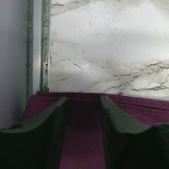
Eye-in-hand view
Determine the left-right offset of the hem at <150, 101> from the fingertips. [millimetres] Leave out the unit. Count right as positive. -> +66
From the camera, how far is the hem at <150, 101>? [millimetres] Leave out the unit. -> 145
